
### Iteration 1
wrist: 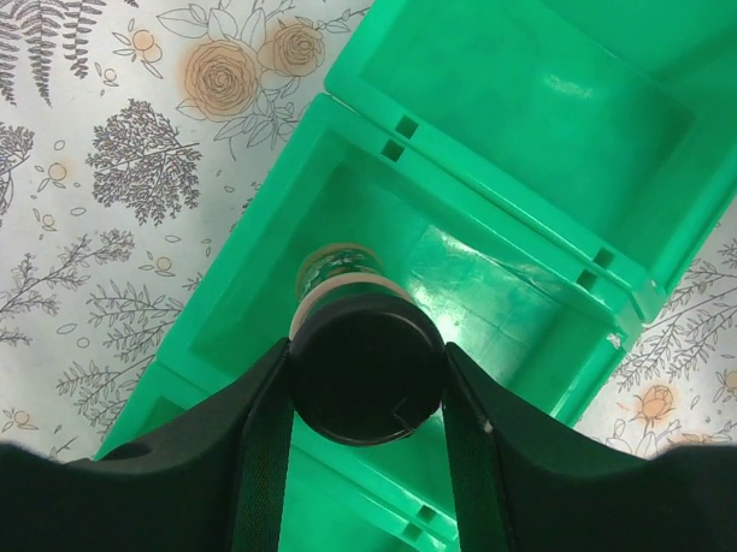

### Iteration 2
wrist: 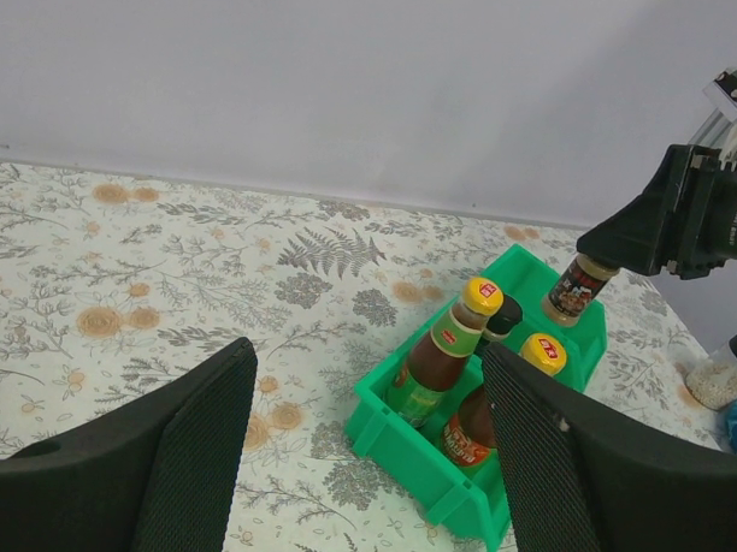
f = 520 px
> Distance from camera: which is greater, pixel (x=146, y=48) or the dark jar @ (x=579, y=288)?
pixel (x=146, y=48)
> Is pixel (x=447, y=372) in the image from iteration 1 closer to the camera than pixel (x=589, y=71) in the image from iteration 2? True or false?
true
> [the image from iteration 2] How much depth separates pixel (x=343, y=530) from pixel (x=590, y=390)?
0.220 m
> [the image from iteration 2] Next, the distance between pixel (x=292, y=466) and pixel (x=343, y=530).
0.072 m
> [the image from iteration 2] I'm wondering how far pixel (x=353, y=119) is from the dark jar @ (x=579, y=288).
0.393 m
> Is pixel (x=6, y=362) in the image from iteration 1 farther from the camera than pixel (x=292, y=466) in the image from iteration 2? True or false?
false
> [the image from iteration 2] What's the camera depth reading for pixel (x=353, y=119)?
0.713 m
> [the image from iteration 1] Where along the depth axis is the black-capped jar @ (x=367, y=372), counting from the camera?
0.127 m
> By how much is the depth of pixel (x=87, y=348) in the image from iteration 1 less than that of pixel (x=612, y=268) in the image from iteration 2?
0.173 m
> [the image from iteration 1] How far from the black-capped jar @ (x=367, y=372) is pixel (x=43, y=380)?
0.236 m
